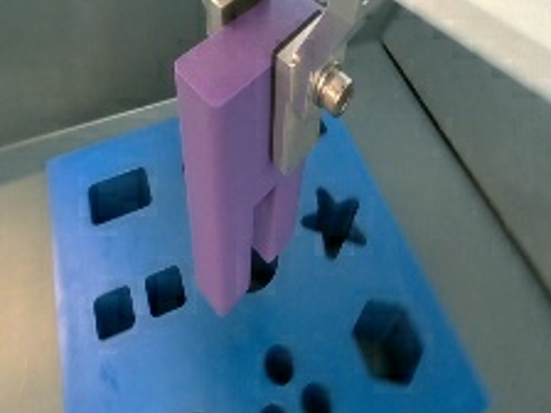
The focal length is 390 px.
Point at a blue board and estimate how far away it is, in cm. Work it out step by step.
Pixel: (343, 365)
Opposite edges: (59, 328), (437, 303)
Span in the image = √((437 - 59)² + (328 - 303)²) = 379 px
True span ≈ 23.8 cm
Distance = focal length · true span / span in the image = 390 · 23.8 / 379 = 24.5 cm
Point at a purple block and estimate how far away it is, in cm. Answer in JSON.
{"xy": [239, 202], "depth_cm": 14.5}
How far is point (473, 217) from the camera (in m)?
0.338
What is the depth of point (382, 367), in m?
0.272
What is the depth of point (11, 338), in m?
0.279
